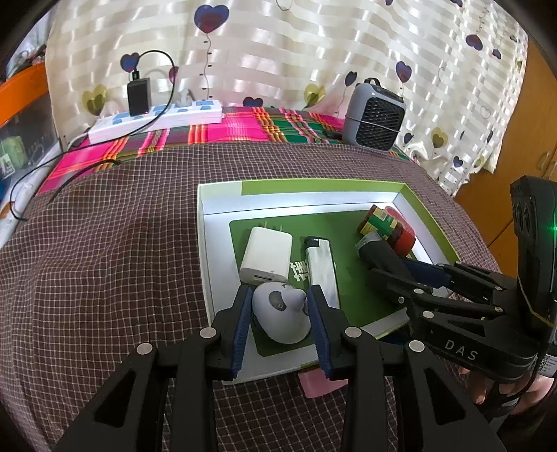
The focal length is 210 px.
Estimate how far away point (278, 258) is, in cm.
14.7
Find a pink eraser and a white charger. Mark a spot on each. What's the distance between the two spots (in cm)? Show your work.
Pink eraser: at (316, 385), depth ≈ 10.1 cm
White charger: at (265, 261), depth ≈ 14.3 cm
Offset across the image ≈ 7.6 cm
Depth offset = 14.3 - 10.1 = 4.2 cm
Straight-line distance = √(offset across the image² + depth offset²) = √(7.6² + 4.2²) = 8.7 cm
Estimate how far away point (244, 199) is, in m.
0.19
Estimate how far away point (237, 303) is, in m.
0.10
